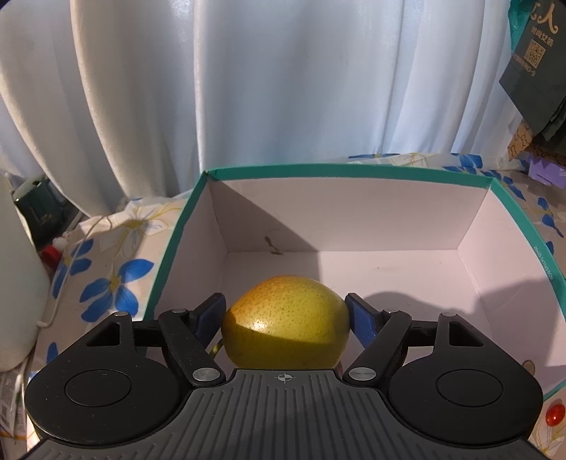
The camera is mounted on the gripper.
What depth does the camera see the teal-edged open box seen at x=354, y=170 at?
roughly 216mm
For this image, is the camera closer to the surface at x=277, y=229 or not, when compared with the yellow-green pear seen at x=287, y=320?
no
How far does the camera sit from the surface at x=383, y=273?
roughly 262mm
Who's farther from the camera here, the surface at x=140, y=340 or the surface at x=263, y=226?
the surface at x=263, y=226
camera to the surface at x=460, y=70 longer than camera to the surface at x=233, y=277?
yes
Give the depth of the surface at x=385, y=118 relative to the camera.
roughly 407mm
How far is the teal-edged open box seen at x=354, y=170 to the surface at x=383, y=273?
roughly 115mm
